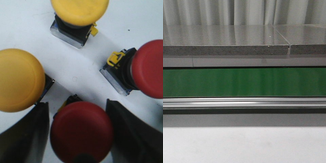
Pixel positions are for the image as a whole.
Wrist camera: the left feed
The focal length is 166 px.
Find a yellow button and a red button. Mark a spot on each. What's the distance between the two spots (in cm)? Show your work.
Yellow button: pixel (11, 80), depth ≈ 9.9 cm
Red button: pixel (81, 130), depth ≈ 9.8 cm
Difference in the image plane ≈ 5.1 cm
Depth difference = 9.9 - 9.8 = 0.1 cm
Total distance = sqrt(difference in the image plane^2 + depth difference^2) = sqrt(5.1^2 + 0.1^2) = 5.1 cm
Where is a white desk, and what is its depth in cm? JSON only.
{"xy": [8, 27], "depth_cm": 17.6}
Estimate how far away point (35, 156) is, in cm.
8.7
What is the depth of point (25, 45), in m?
0.176
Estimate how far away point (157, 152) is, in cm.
6.2
